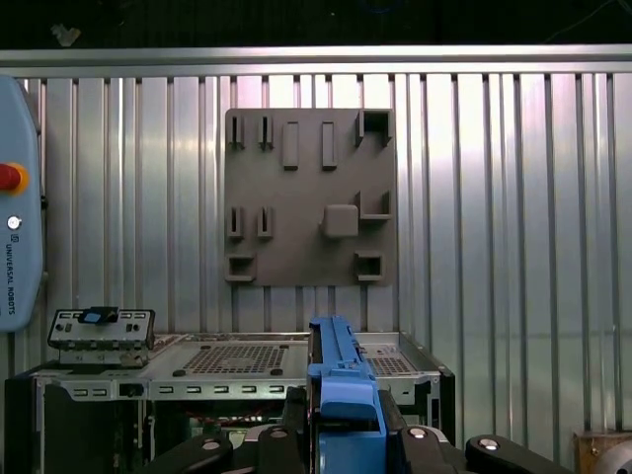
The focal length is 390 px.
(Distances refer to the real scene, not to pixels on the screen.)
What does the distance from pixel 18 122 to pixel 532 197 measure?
24.43 inches

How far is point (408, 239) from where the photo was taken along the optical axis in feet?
1.598

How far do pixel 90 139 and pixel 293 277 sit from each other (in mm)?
307

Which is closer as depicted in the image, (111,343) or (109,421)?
(111,343)

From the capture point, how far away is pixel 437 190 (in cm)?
48.8

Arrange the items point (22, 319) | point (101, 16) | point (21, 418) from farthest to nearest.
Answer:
point (101, 16)
point (22, 319)
point (21, 418)

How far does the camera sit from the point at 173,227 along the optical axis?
48.2 centimetres

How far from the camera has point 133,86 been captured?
484 millimetres

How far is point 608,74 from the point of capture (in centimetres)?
49.5

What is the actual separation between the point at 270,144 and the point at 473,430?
0.433 metres

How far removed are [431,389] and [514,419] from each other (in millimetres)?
253

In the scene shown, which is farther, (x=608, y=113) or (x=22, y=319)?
(x=608, y=113)

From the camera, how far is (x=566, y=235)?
49.1 centimetres

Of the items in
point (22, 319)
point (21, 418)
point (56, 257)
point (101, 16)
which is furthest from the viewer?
point (101, 16)

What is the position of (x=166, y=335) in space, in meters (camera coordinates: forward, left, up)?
(0.461, 0.178, -0.111)

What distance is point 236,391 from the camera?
1.011 feet

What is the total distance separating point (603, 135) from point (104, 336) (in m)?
0.617

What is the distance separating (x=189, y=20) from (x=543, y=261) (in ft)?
4.351

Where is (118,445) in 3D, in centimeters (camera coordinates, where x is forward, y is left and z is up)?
(45.8, 23.5, -24.2)

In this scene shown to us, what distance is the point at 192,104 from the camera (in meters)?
0.485

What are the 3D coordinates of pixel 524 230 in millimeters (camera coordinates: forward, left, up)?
(490, -263, 14)

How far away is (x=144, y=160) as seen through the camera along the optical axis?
48.3 cm

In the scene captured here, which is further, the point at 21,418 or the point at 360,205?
the point at 360,205
